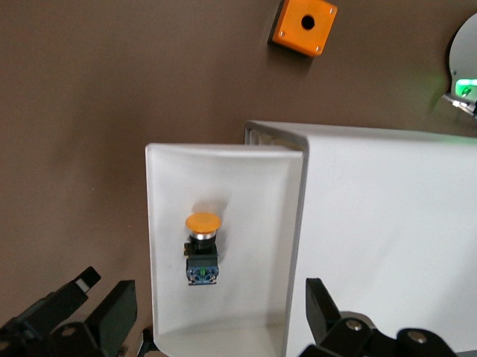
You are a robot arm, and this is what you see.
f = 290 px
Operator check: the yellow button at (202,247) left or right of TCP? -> left
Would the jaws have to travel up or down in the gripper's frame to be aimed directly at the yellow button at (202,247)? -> down
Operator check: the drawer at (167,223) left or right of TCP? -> left
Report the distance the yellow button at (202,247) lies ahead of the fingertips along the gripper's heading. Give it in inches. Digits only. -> 5.9
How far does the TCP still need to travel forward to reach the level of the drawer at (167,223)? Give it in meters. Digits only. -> 0.166
